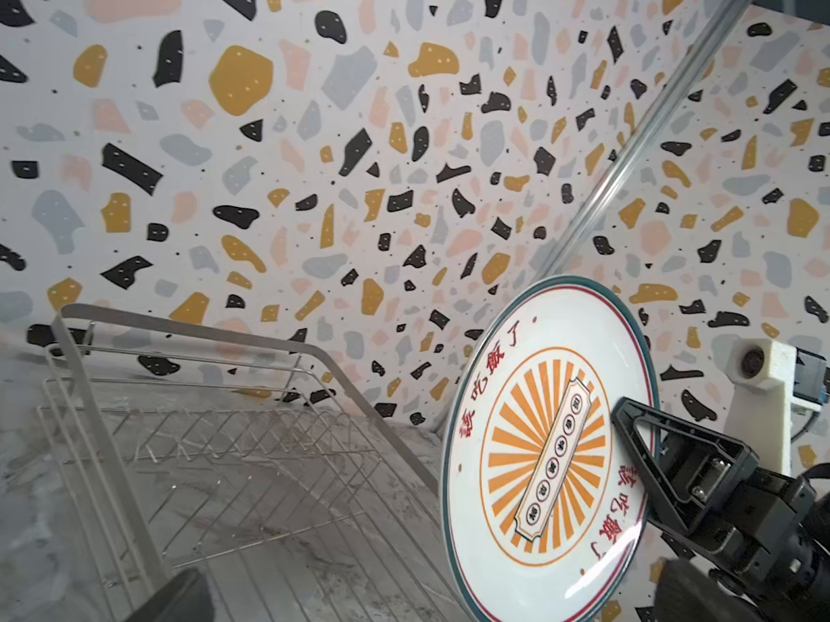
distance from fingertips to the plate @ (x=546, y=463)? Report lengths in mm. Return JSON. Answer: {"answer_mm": 170}
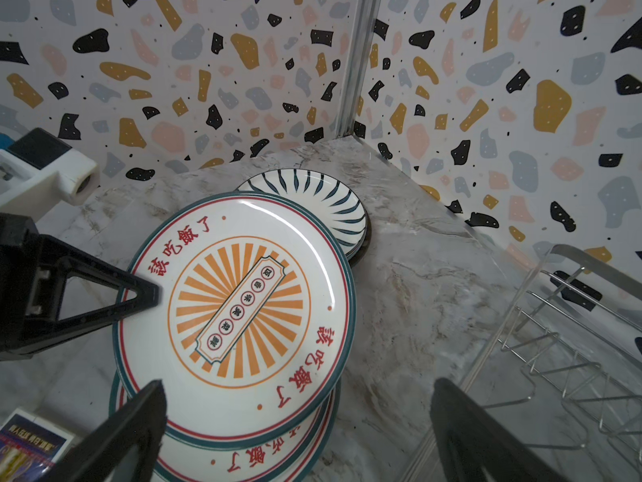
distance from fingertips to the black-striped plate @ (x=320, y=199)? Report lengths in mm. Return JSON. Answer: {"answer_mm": 355}
